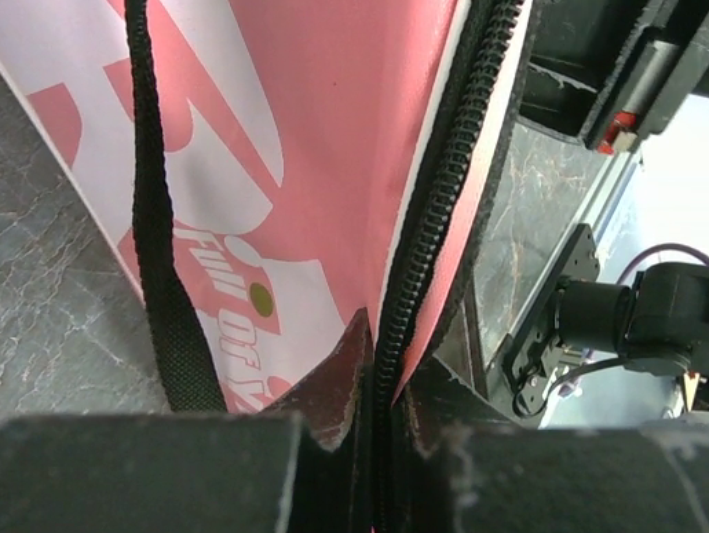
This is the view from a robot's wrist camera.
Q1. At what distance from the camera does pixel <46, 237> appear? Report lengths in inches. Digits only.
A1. 7.9

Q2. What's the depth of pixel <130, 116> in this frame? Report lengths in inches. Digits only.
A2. 8.2

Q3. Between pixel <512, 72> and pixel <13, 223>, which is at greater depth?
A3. pixel <13, 223>

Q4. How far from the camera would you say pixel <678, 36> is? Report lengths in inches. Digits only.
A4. 6.8

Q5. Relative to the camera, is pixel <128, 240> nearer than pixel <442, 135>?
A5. No.

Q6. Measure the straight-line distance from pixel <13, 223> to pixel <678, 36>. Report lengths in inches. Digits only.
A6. 9.4

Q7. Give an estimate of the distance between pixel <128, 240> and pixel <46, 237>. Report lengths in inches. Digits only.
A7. 1.1

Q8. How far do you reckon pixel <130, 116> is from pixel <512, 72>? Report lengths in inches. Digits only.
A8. 6.6

